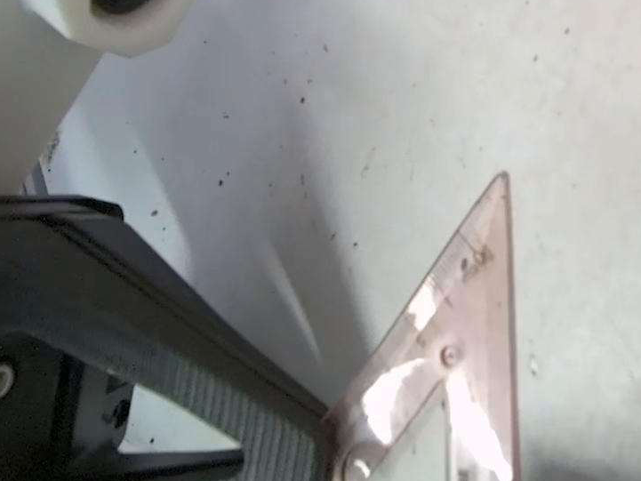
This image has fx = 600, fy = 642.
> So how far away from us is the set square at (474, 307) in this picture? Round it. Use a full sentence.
The estimated depth of the set square at (474, 307) from the camera is 11 centimetres.
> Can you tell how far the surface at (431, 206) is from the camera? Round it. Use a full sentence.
The distance from the camera to the surface at (431, 206) comes out to 12 centimetres.
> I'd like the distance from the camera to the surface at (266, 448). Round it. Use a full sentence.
The range from the camera to the surface at (266, 448) is 13 centimetres.
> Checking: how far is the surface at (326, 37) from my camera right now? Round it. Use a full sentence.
The picture puts the surface at (326, 37) at a depth of 15 centimetres.
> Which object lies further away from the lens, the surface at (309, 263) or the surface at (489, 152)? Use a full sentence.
Of the surface at (309, 263) and the surface at (489, 152), the one sitting further away is the surface at (309, 263).
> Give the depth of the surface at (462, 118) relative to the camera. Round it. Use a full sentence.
The camera sees the surface at (462, 118) at a depth of 11 centimetres.
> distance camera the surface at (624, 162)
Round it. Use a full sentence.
The camera sees the surface at (624, 162) at a depth of 8 centimetres.
